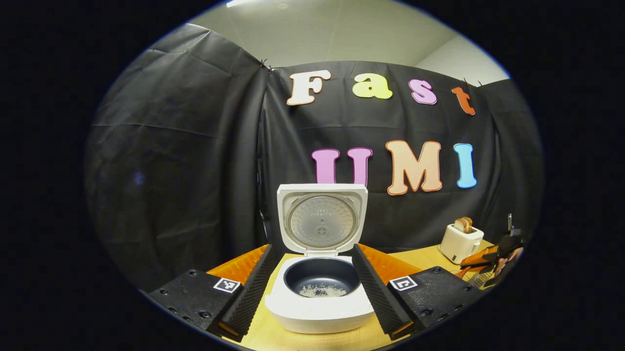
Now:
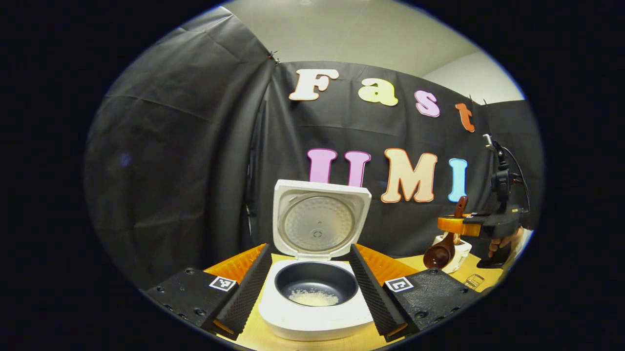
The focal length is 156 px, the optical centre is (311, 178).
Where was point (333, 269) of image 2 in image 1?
[339, 263]
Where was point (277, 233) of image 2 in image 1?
[285, 233]
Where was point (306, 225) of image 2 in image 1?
[310, 223]
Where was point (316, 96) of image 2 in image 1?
[312, 99]
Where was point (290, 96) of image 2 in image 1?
[287, 102]
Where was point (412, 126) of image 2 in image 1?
[411, 116]
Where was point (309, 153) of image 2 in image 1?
[313, 154]
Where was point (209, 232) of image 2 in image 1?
[226, 238]
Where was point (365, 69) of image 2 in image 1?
[356, 65]
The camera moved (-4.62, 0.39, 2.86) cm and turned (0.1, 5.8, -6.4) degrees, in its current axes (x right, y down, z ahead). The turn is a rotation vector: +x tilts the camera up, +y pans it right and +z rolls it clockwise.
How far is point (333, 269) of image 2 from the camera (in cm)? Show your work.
In image 1: (339, 263)
Lens distortion: too large to triangulate
Estimated depth ≈ 35.1 cm
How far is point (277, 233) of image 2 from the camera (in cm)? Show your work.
In image 1: (285, 233)
Lens distortion: too large to triangulate
Estimated depth ≈ 36.9 cm
